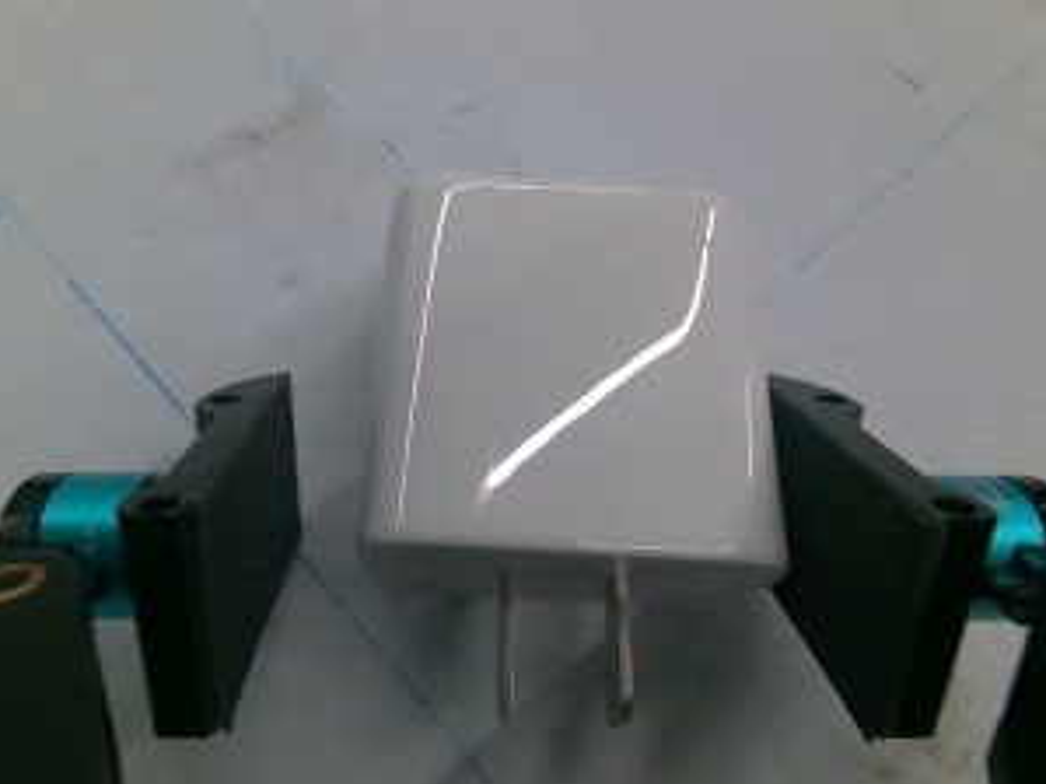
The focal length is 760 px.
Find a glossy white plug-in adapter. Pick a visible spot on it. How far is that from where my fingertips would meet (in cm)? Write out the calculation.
Where the fingertips would meet: at (516, 470), depth ≈ 11.4 cm
Glossy white plug-in adapter: at (571, 456), depth ≈ 7.8 cm
Ahead = object depth − fingertip depth = 7.8 − 11.4 = -3.6 cm
Right of the fingertips ≈ 0.3 cm
Down from the fingertips ≈ -0.4 cm
Straight-line distance = √(ahead² + right² + down²) = √((-3.6)² + 0.3² + (-0.4)²) = 3.6 cm
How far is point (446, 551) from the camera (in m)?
0.075
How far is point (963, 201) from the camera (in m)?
0.134
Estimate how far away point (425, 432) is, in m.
0.078
